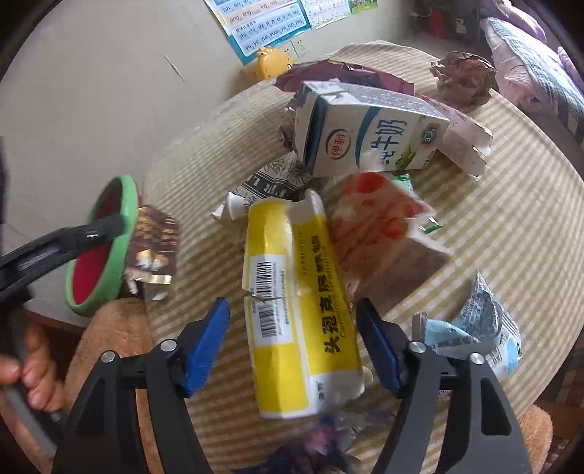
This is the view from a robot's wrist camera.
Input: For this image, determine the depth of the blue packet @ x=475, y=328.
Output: Roughly 0.088 metres
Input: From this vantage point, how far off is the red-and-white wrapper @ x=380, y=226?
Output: Roughly 0.101 metres
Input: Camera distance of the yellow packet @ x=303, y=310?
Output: Roughly 0.100 metres
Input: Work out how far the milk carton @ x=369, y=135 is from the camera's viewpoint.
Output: Roughly 0.111 metres
